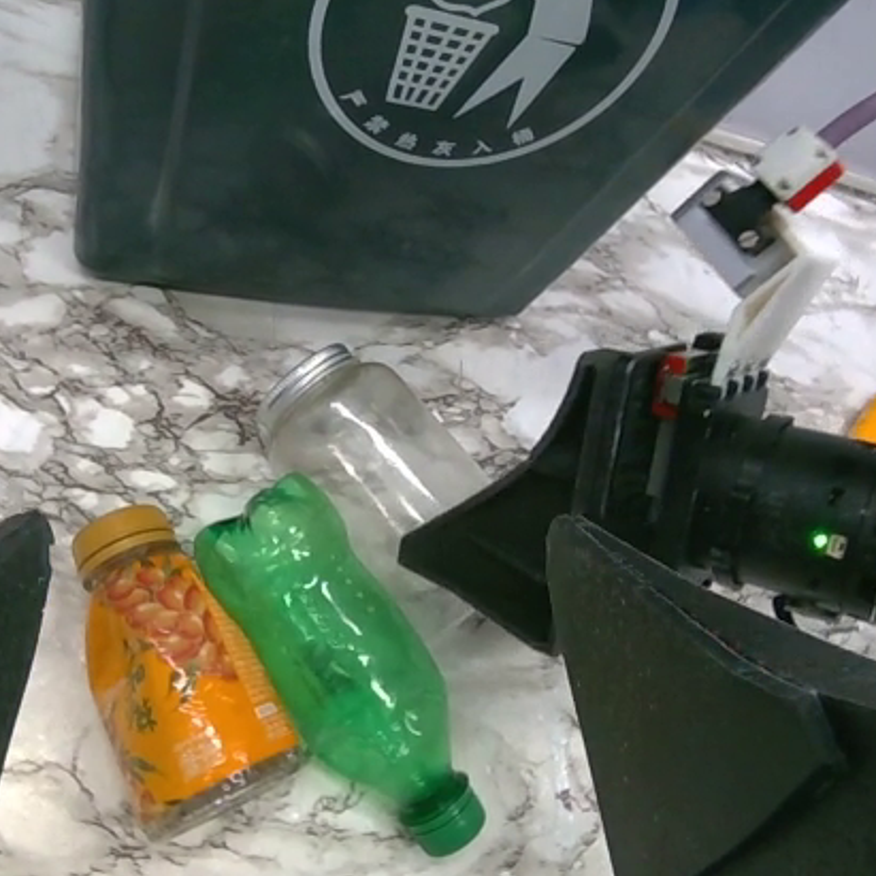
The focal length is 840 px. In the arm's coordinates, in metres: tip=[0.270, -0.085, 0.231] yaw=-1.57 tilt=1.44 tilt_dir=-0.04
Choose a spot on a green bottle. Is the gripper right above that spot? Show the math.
Green bottle: at (354, 674)
Where the gripper would land: (156, 726)
Gap right in the image ≈ 0.073 m
Gap up in the image ≈ 0.025 m
Image right, in the arm's axes = (cos(yaw), sin(yaw)) = (cos(-1.57), sin(-1.57)) = (0.001, -1.000)
Image up, in the arm's axes = (-sin(yaw), cos(yaw)) = (1.000, 0.001)
Move = gap right × image right + gap up × image up = 0.073 × (0.001, -1.000) + 0.025 × (1.000, 0.001) = (0.025, -0.073) m
Target = tip + move = (0.270, -0.085) + (0.025, -0.073) = (0.295, -0.158) m
Distance to move = √(0.025² + (-0.073)²) = 0.077 m
Lined up (within 0.02 m)? 0.077 ≥ 0.02, so no
